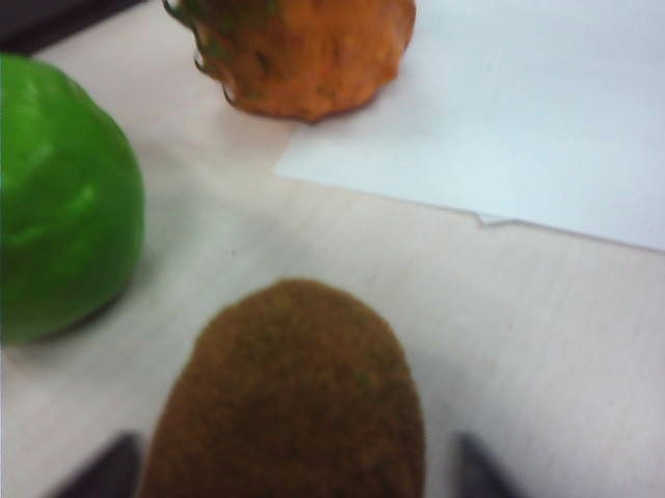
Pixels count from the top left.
Judging by eye, the spot at pixel (629, 74) is 208mm from the camera.
From where the picture was taken, the spot at pixel (636, 397) is about 124mm away.
The range from the camera to the spot at pixel (478, 168) is 179mm.
The z-distance from the camera to the spot at pixel (441, 280) is 150mm.
From the viewpoint of this photo, the spot at pixel (612, 250) is 153mm away.
Along the camera's viewing axis, the spot at pixel (239, 196) is 178mm out.
The spot at pixel (300, 130) lies at a distance from the spot at pixel (478, 168) of about 75mm.
Measured from the camera, the spot at pixel (300, 130) is 200mm away.
